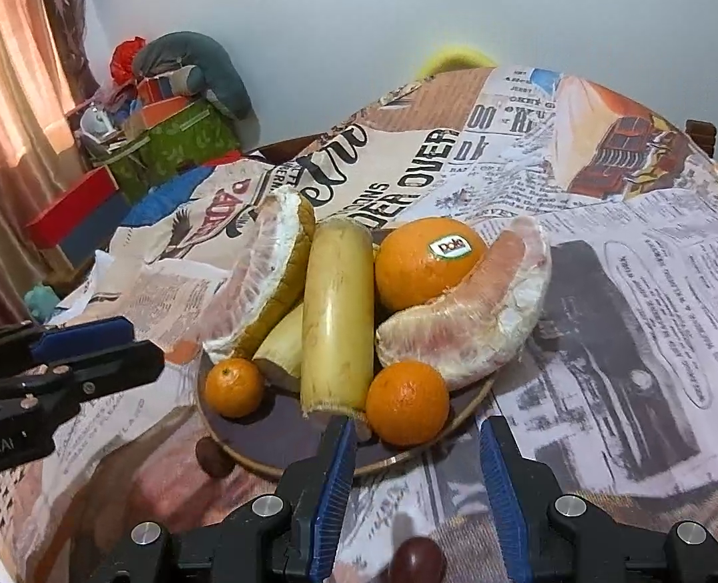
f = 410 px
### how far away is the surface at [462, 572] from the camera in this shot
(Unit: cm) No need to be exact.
Approximately 13 centimetres

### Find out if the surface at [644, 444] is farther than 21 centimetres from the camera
No

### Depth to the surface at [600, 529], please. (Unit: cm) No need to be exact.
Approximately 6 centimetres

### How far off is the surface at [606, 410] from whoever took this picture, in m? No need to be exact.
Approximately 0.16 metres

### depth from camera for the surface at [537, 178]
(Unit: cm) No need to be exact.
Approximately 35 centimetres

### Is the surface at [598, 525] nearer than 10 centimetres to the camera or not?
Yes

